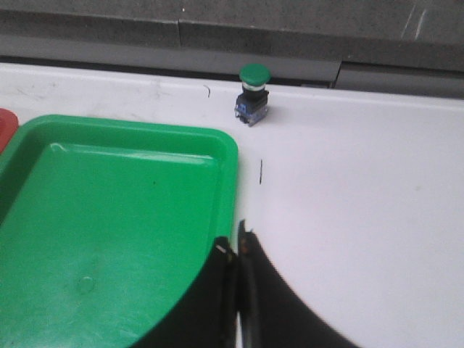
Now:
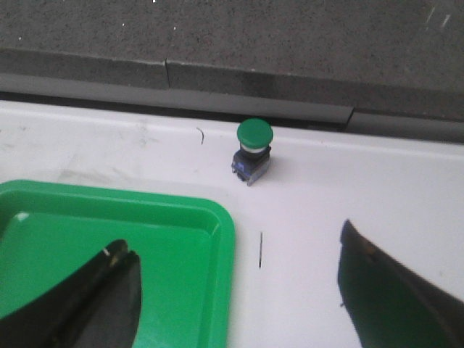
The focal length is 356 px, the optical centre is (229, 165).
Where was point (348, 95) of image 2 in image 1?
[333, 48]
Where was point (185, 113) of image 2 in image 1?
[193, 77]
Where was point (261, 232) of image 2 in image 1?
[261, 159]
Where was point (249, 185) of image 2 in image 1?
[249, 126]
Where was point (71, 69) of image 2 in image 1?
[98, 30]
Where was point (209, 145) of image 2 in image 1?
[215, 98]
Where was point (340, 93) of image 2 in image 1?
[326, 46]
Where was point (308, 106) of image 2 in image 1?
[300, 63]
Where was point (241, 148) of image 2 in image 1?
[243, 90]
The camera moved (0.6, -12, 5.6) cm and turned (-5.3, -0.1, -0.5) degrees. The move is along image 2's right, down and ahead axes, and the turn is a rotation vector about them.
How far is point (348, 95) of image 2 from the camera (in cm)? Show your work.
Match in image 1: (333, 48)
Lens distortion: small
With the camera's turn undone = (333, 48) rotated by (5.3, 0.1, 0.5) degrees = (339, 11)
Parallax in y = 11 - 95 = -84 px
Pixels from centre = 11 - 165 = -154 px
Depth = (focal length × move down - pixels from centre × move ahead) / parallax = (356 × (-12) - (-154) × 5.6) / (-84) = (-4272 - (-862.4)) / (-84) = -3409.6 / (-84) = 40.6 cm
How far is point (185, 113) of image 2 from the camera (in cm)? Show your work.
Match in image 1: (193, 77)
Lens distortion: small
With the camera's turn undone = (193, 77) rotated by (5.3, 0.1, 0.5) degrees = (194, 41)
Parallax in y = 41 - 113 = -72 px
Pixels from centre = 41 - 165 = -124 px
Depth = (focal length × move down - pixels from centre × move ahead) / parallax = (356 × (-12) - (-124) × 5.6) / (-72) = (-4272 - (-694.4)) / (-72) = -3577.6 / (-72) = 49.7 cm
